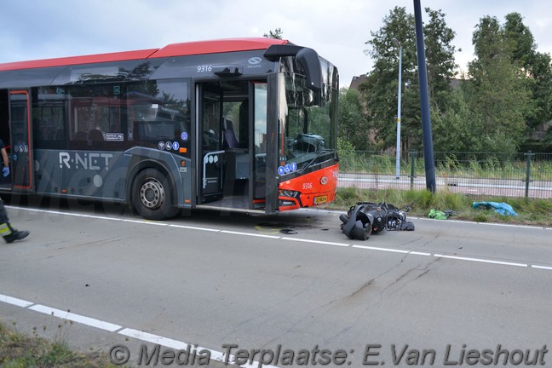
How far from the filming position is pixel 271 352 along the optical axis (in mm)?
3879

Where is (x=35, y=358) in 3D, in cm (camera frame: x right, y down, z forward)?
(-177, 128, 344)

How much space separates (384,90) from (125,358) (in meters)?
44.3

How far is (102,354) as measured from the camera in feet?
12.0

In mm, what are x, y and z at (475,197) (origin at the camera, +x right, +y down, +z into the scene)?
(5387, 356, 12739)

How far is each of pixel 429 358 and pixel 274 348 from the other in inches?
49.9

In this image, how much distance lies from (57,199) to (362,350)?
1125 cm

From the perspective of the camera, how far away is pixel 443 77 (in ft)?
143

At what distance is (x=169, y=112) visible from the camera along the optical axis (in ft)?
31.8

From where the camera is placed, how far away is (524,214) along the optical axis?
11.4 m

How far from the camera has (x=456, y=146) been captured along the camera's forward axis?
126ft

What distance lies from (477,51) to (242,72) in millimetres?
43008

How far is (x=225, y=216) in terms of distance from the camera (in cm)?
1094

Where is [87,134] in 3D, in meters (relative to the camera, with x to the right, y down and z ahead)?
(-4.31, -1.14, 10.76)

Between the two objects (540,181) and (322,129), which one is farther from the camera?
(540,181)

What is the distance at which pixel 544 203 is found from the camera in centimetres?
1174

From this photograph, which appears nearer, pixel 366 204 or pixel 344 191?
pixel 366 204

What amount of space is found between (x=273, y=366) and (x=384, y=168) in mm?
11334

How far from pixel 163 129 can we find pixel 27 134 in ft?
13.5

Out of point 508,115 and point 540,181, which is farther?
point 508,115

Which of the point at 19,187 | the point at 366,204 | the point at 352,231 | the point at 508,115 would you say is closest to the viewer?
the point at 352,231

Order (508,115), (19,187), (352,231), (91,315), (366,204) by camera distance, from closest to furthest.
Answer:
(91,315), (352,231), (366,204), (19,187), (508,115)

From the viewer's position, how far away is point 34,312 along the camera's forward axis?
4714 mm
